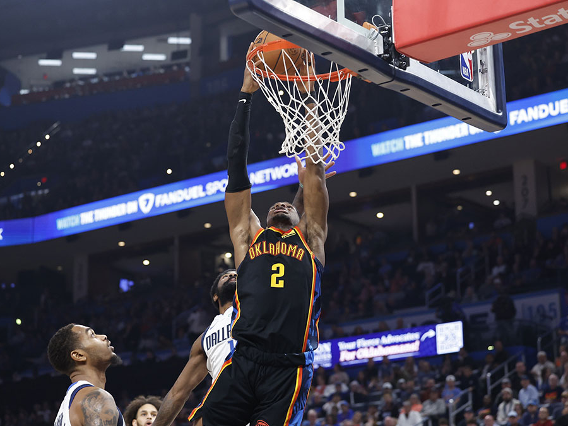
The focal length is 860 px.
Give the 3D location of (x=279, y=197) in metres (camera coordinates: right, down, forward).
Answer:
(-0.10, -0.40, 21.83)

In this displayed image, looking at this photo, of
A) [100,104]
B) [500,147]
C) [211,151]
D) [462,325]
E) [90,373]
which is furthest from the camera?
[100,104]

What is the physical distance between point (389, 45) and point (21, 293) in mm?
23343

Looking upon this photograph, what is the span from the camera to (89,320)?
22824mm

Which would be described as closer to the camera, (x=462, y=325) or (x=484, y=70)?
(x=484, y=70)

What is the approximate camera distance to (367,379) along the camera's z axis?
1563 centimetres

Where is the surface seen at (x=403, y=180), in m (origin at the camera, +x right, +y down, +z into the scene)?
(3.00, -0.81, 21.52)

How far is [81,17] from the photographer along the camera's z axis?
97.6 feet

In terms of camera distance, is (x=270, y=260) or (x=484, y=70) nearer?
(x=270, y=260)

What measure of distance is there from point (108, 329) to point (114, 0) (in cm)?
1266

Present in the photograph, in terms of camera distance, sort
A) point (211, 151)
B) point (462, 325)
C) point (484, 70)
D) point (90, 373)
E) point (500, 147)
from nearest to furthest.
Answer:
point (90, 373)
point (484, 70)
point (462, 325)
point (500, 147)
point (211, 151)

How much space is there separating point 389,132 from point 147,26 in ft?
46.1

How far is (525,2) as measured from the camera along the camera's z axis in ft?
13.3

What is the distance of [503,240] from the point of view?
18363 mm

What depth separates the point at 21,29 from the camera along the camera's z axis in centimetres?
3054

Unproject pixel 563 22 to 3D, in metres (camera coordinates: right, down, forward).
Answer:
(1.37, -0.93, 4.21)

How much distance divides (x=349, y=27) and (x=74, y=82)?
27.6 m

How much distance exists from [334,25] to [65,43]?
28.3 metres

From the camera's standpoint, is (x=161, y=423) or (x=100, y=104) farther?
(x=100, y=104)

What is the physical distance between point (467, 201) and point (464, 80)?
58.1 feet

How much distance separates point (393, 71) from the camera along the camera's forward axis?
4477 mm

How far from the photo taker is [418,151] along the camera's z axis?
18.2m

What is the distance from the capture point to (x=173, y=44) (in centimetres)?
2965
